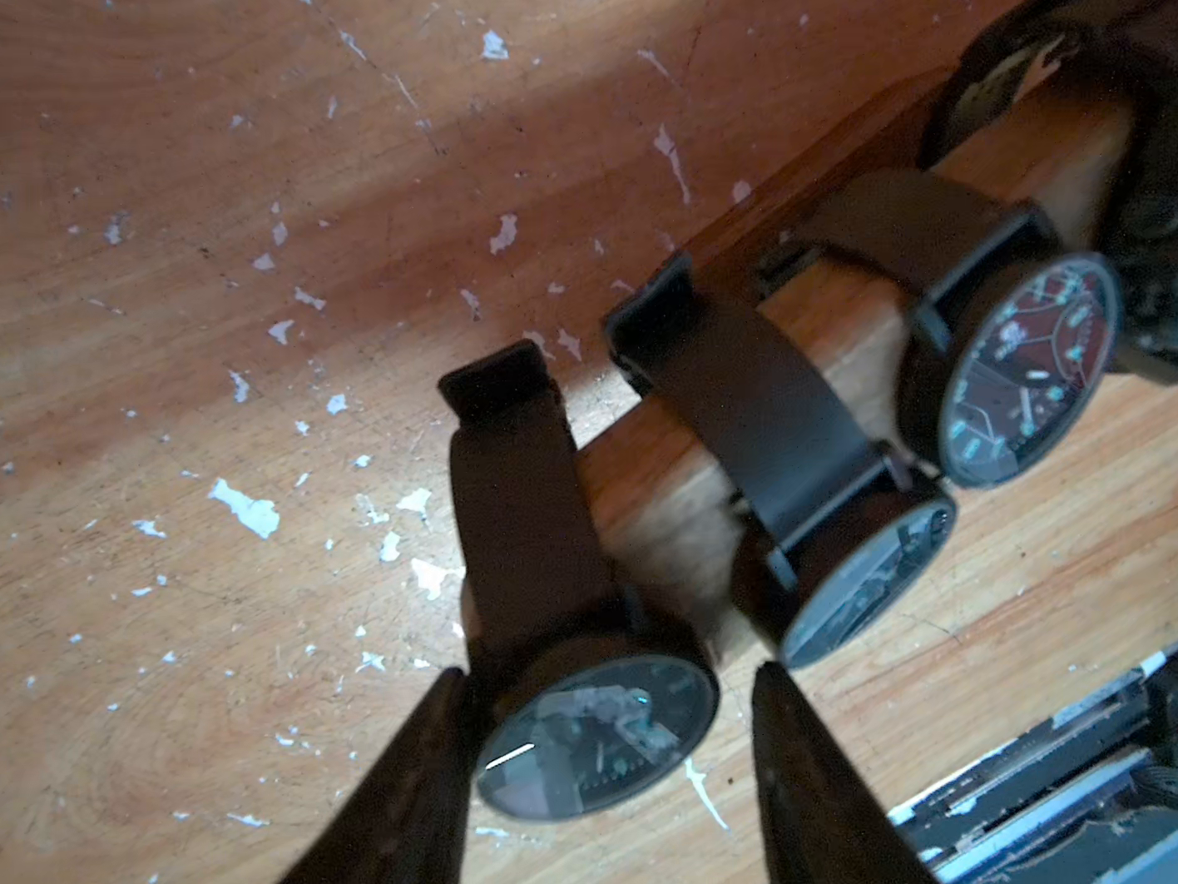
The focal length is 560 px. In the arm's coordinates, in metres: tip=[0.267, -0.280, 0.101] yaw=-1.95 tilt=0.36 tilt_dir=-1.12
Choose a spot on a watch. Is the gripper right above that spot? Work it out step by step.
Watch: pixel (596, 743)
Where the gripper would land: (609, 691)
Gap right in the picture: about -0.005 m
Gap up in the picture: about 0.004 m
Picture right, in the arm's axes = (cos(yaw), sin(yaw)) = (cos(-1.95), sin(-1.95)) = (-0.370, -0.929)
Picture up, in the arm's axes = (-sin(yaw), cos(yaw)) = (0.929, -0.370)
Move = gap right * picture right + gap up * picture up = -0.005 * (-0.370, -0.929) + 0.004 * (0.929, -0.370) = (0.006, 0.003) m
Goal = tip + move = (0.267, -0.280) + (0.006, 0.003) = (0.273, -0.277) m
Distance to move = sqrt(0.006^2 + 0.003^2) = 0.007 m
Lined up (within 0.02 m)? 0.007 < 0.02, so yes
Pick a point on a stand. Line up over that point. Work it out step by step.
Stand: pixel (655, 488)
Where the gripper would land: (609, 691)
Gap right in the picture: about 0.006 m
Gap up in the picture: about 0.037 m
Picture right, in the arm's axes = (cos(yaw), sin(yaw)) = (cos(-1.95), sin(-1.95)) = (-0.370, -0.929)
Picture up, in the arm's axes = (-sin(yaw), cos(yaw)) = (0.929, -0.370)
Move = gap right * picture right + gap up * picture up = 0.006 * (-0.370, -0.929) + 0.037 * (0.929, -0.370) = (0.032, -0.019) m
Goal = tip + move = (0.267, -0.280) + (0.032, -0.019) = (0.299, -0.299) m
Distance to move = sqrt(0.032^2 + (-0.019)^2) = 0.037 m
Lined up before moving (within 0.02 m)? 0.037 >= 0.02, so no
